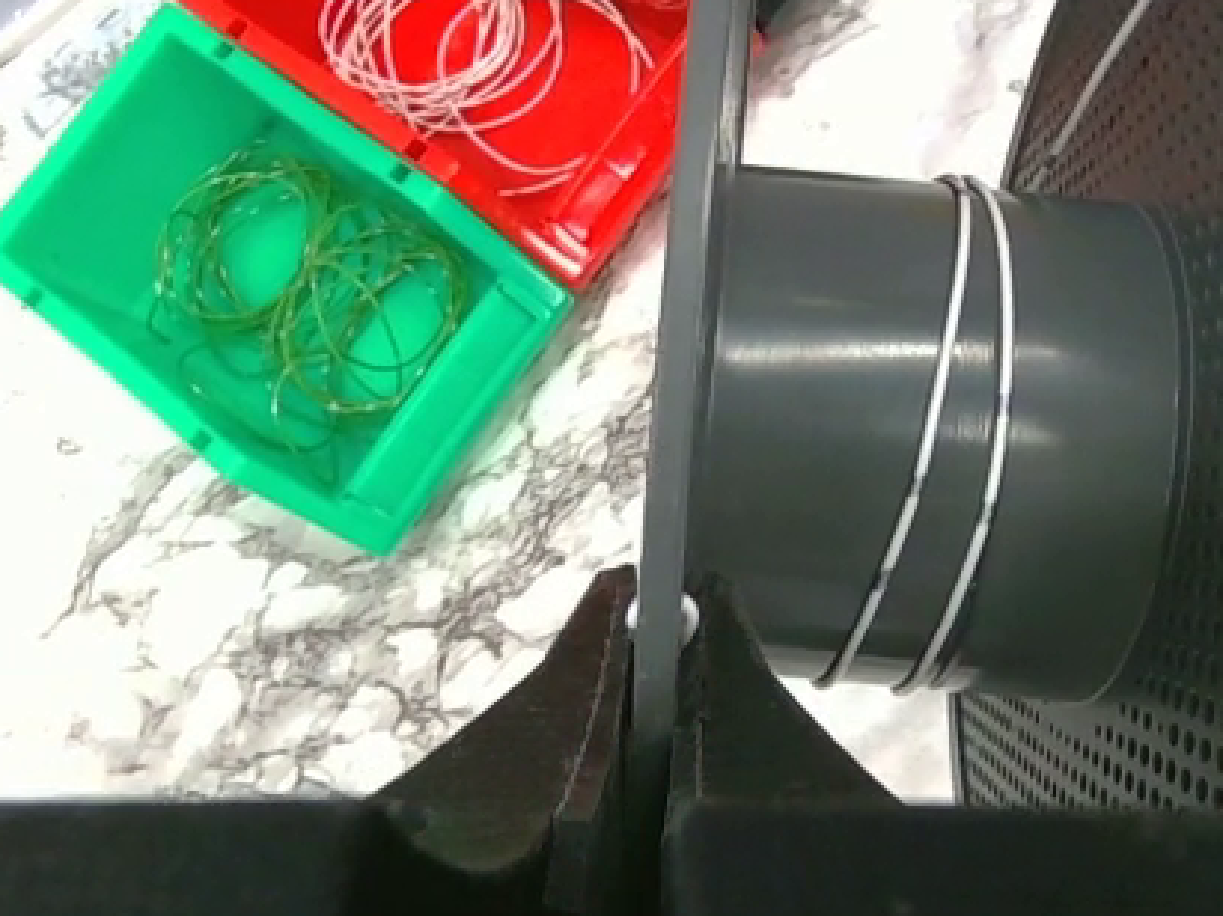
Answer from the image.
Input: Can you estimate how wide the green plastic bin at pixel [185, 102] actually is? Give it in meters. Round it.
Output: approximately 0.12 m
